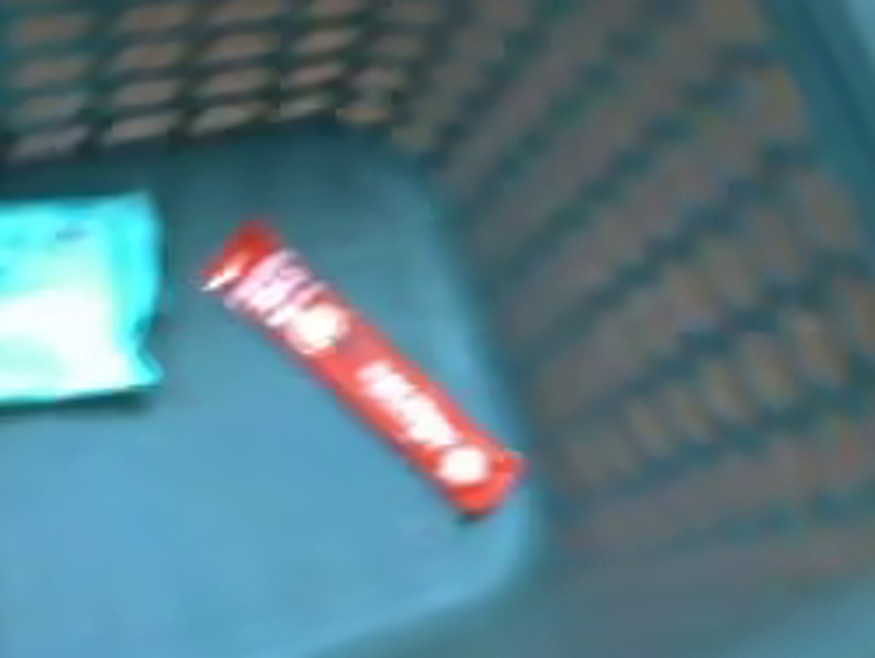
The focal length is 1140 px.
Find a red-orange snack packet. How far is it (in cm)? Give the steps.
Position in the image: (260, 274)
Edges: (224, 246), (506, 492)
Size in the image = sqrt((506 - 224)^2 + (492 - 246)^2) = 374 px
Actual size: about 15.9 cm
Distance from the camera = focal length * actual size / size in the image = 1140 * 15.9 / 374 = 48.5 cm
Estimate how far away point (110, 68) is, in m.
0.420
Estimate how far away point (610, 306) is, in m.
0.438
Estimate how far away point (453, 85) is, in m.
0.491
